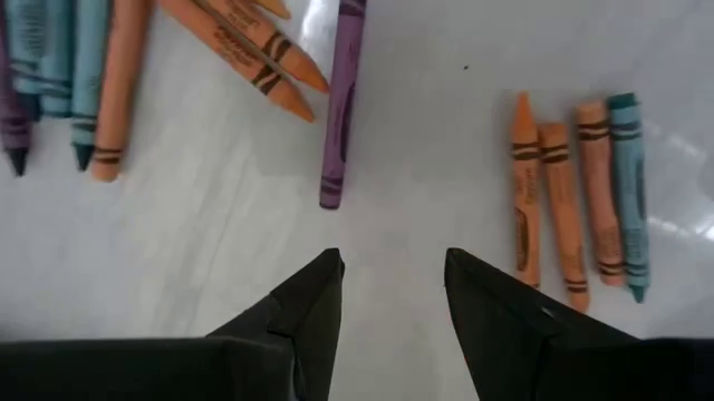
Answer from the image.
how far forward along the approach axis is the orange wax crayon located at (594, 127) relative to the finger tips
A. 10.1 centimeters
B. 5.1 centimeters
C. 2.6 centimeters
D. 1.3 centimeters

C

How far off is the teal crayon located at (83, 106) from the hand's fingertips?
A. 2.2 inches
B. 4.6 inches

B

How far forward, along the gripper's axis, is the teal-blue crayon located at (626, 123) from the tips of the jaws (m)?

0.025 meters

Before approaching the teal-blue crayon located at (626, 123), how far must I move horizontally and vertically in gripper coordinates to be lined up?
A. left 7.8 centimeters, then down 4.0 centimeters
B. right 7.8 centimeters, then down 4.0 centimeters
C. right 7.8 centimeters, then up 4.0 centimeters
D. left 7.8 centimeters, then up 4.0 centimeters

C

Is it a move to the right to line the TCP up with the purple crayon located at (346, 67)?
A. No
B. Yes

A

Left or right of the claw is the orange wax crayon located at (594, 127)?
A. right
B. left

A

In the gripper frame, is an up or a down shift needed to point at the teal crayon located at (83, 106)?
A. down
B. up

B

